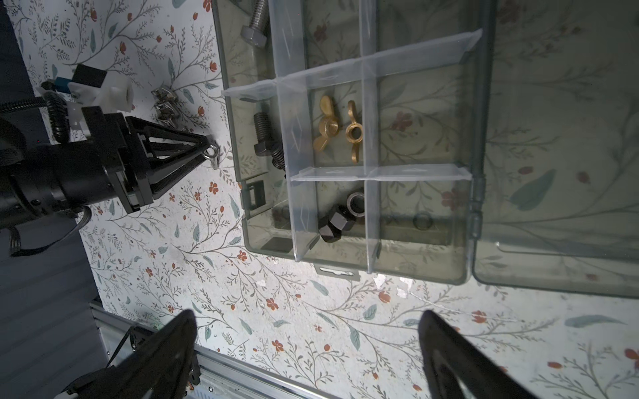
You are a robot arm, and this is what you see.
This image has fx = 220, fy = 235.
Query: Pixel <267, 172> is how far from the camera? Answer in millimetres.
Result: 255 millimetres or so.
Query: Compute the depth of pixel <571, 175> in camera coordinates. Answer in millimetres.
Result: Around 156 millimetres.
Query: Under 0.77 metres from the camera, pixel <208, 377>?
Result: Yes.
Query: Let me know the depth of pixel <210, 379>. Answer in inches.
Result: Estimated at 16.4 inches.
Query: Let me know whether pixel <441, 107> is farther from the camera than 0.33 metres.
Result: No.
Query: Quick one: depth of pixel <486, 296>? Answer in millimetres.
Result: 196 millimetres, roughly.
